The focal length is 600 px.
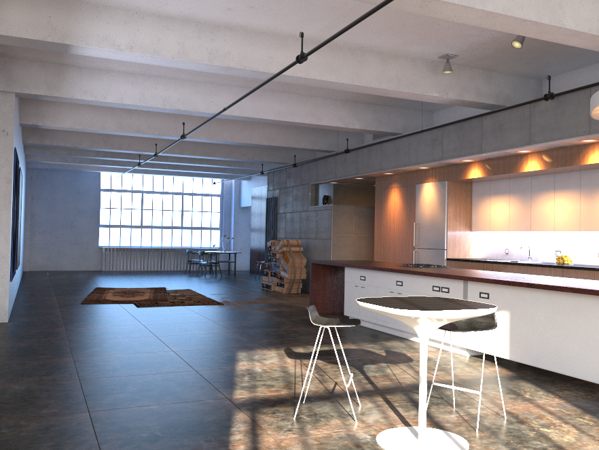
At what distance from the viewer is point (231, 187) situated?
24.1m

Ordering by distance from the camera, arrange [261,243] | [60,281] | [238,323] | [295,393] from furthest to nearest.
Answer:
[261,243] → [60,281] → [238,323] → [295,393]

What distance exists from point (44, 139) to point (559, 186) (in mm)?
11581

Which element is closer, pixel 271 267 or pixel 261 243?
pixel 271 267

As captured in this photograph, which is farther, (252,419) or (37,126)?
(37,126)

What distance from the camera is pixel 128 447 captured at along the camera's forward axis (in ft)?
12.8

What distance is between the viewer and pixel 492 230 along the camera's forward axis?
10502 mm

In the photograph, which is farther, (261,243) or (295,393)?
(261,243)

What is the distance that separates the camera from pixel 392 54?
8.42m

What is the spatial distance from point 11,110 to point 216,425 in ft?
22.7

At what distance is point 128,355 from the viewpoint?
6854 mm

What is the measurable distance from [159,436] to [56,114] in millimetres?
9563

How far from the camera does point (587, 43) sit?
6.26 m

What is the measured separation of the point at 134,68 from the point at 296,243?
6.56m

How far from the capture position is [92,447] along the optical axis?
3892 mm

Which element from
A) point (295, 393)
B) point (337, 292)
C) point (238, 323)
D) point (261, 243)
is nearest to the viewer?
point (295, 393)

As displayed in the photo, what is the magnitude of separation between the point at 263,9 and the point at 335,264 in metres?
4.46

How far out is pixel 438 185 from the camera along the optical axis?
11.0m

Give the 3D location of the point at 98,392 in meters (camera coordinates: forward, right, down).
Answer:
(5.23, -1.73, 1.44)

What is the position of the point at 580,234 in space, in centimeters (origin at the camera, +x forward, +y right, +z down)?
(906, 428, 15)

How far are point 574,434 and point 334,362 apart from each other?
9.28ft

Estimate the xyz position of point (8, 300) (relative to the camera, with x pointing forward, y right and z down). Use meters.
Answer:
(9.18, -4.39, 1.13)

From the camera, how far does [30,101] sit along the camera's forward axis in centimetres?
1189
